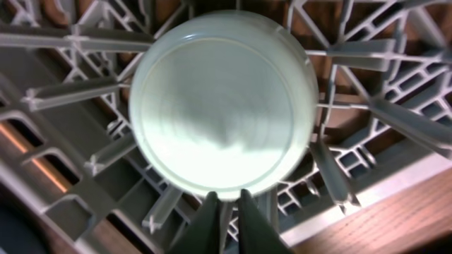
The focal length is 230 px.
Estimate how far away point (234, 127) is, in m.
0.114
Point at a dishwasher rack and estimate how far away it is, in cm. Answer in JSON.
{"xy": [59, 99], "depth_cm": 15.0}
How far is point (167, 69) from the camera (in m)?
0.113
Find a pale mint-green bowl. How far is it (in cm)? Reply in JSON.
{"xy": [222, 106], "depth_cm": 11.2}
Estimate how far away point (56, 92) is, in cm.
14.9
